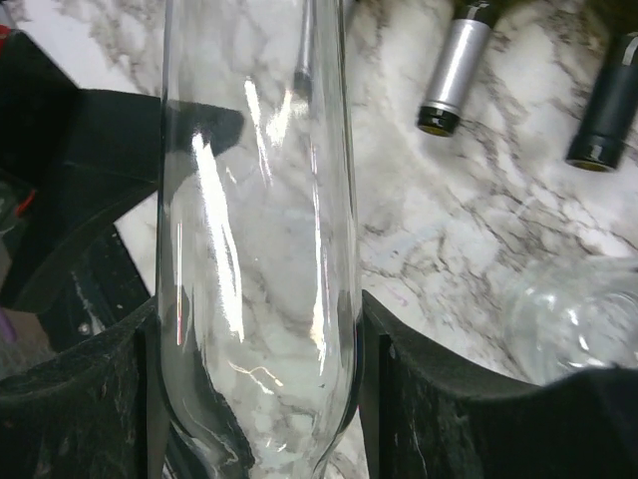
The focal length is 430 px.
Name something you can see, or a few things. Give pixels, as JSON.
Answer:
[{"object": "clear wine bottle", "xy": [259, 180]}]

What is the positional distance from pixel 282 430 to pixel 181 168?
2.79 inches

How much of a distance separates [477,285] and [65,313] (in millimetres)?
377

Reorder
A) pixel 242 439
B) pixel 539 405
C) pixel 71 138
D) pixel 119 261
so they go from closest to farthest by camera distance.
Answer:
pixel 539 405
pixel 242 439
pixel 71 138
pixel 119 261

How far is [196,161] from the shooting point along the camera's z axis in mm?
111

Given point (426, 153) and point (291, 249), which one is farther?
point (426, 153)

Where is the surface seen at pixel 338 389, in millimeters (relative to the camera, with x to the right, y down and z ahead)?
(5, 37, 108)

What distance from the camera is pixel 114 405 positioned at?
7.8 centimetres

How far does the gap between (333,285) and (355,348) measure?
0.019 meters

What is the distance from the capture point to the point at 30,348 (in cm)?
41.5

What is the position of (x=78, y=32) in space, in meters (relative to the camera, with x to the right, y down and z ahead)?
(-0.241, -0.207, 0.413)

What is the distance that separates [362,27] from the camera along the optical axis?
1.144ft

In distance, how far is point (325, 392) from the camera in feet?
0.348

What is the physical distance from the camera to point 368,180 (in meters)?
0.346

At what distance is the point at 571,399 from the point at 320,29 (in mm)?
110

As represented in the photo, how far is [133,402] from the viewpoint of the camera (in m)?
0.087

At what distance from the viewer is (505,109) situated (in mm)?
324

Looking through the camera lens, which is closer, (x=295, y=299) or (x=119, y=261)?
(x=295, y=299)
